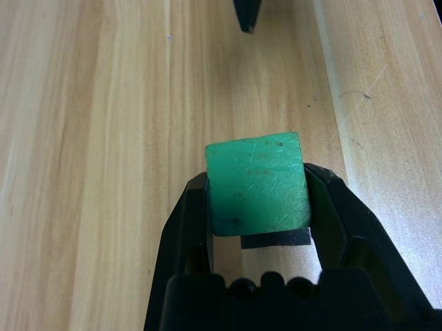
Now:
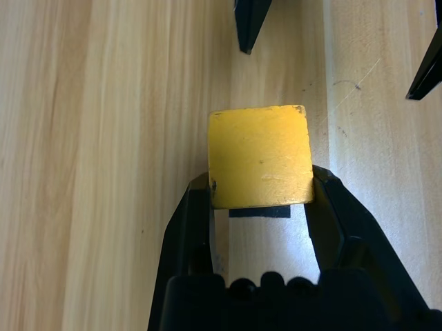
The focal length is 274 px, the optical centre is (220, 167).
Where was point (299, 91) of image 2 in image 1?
[304, 107]
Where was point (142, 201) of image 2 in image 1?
[148, 238]
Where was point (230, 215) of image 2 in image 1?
[242, 246]
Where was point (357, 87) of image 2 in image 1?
[366, 97]
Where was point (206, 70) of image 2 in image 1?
[207, 98]
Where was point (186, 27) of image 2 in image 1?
[184, 61]
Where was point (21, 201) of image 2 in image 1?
[27, 247]
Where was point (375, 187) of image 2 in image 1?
[405, 201]
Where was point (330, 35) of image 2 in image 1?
[329, 50]
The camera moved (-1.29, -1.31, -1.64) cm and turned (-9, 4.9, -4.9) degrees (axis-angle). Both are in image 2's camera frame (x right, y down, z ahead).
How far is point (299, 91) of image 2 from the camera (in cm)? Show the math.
Same point in image 1: (304, 107)
Lens distortion: small
Corrected for the turn = (304, 107) rotated by (9, -4.9, 4.9) degrees = (289, 69)
Parallax in y = 69 - 91 = -22 px
Pixels from centre = 69 - 167 = -98 px
Depth = (focal length * move down - pixels from centre * move ahead) / parallax = (274 * (-1.31) - (-98) * (-1.64)) / (-22) = (-358.94 - 160.72) / (-22) = -519.66 / (-22) = 23.6 cm
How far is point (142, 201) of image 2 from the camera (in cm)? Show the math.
Same point in image 1: (148, 238)
Lens distortion: small
Corrected for the turn = (148, 238) rotated by (9, -4.9, 4.9) degrees = (121, 187)
Parallax in x = 121 - 142 = -21 px
Pixels from centre = 121 - 220 = -99 px
Depth = (focal length * move right - pixels from centre * move ahead) / parallax = (274 * (-1.29) - (-99) * (-1.64)) / (-21) = (-353.46 - 162.36) / (-21) = -515.82 / (-21) = 24.6 cm
